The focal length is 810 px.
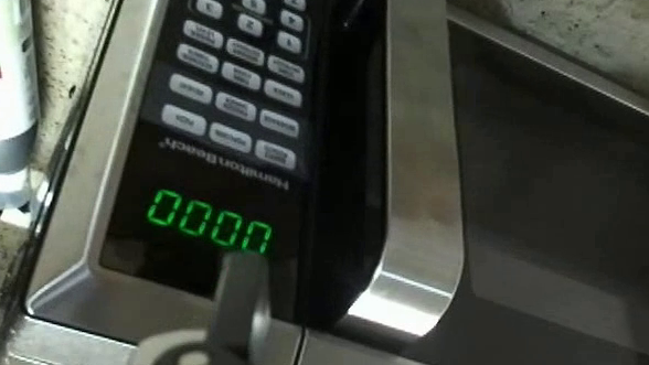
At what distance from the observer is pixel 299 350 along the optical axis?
274mm

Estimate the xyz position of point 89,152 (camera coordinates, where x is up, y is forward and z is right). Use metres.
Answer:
(0.010, 0.281, -0.081)

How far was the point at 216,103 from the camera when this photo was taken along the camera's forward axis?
0.318 m

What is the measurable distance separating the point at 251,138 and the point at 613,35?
0.288 meters

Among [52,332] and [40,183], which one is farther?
[40,183]

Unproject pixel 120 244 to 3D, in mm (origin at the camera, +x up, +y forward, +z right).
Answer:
(-20, 263, -66)

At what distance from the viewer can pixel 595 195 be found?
1.416ft

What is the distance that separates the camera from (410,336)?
0.285 meters

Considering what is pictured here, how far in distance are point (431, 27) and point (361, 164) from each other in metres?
0.084

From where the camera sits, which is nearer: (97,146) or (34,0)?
(97,146)

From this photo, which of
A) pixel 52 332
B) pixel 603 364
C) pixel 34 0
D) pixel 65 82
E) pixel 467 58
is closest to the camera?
pixel 52 332

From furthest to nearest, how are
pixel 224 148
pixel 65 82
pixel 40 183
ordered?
pixel 40 183 > pixel 65 82 > pixel 224 148

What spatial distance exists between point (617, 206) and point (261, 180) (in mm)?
223

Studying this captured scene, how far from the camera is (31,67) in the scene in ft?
1.660

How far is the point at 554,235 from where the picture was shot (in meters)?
0.394

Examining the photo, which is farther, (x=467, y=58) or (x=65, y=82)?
(x=65, y=82)

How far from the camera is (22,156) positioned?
55.2cm

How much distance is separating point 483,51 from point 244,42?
167 mm

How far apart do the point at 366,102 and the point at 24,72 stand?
266 mm

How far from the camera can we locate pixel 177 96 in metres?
0.309

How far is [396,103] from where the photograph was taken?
0.309 m

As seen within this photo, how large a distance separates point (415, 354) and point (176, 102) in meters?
0.131

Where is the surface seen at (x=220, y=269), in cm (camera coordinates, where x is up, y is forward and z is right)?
(-3.0, 27.7, -3.6)
